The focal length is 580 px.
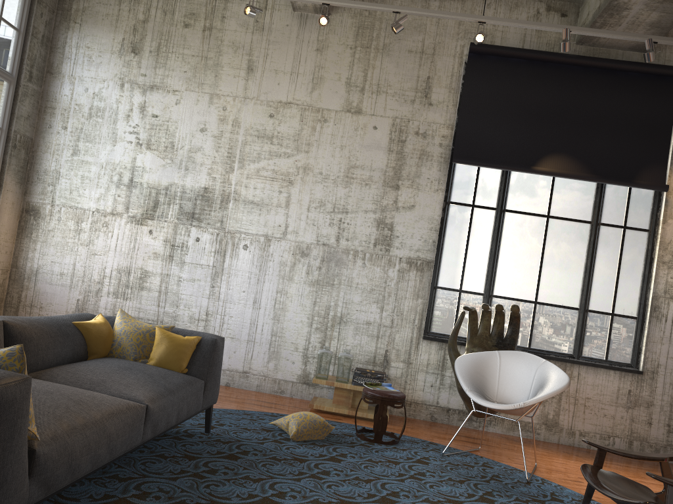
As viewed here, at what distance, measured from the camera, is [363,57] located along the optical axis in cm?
708

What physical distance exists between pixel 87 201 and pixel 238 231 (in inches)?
77.2

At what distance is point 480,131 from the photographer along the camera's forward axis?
6.93 m

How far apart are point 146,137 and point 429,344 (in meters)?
4.29

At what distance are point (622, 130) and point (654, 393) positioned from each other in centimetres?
306

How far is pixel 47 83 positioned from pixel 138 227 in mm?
2205

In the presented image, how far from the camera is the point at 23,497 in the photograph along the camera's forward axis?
7.59 feet

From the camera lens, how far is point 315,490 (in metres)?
3.87

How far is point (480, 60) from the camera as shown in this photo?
6.95m

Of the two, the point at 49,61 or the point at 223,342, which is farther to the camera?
the point at 49,61

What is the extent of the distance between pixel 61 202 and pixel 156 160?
1309 millimetres

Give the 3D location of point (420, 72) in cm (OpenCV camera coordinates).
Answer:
(102, -239, 702)

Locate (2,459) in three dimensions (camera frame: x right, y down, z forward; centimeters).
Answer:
(-121, 69, 211)

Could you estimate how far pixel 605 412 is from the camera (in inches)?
263

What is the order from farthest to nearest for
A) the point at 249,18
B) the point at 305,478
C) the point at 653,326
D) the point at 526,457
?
the point at 249,18 → the point at 653,326 → the point at 526,457 → the point at 305,478

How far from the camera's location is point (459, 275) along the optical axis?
6.98 meters

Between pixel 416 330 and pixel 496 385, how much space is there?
1.44 meters

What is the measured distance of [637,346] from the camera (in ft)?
22.2

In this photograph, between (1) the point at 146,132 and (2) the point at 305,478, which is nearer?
(2) the point at 305,478

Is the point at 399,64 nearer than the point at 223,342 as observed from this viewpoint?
No

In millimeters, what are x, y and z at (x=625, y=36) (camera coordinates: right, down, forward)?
(2887, -2346, 5823)

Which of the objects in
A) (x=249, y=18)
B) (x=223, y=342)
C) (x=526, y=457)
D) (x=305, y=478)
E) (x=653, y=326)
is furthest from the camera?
(x=249, y=18)

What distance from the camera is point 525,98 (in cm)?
689
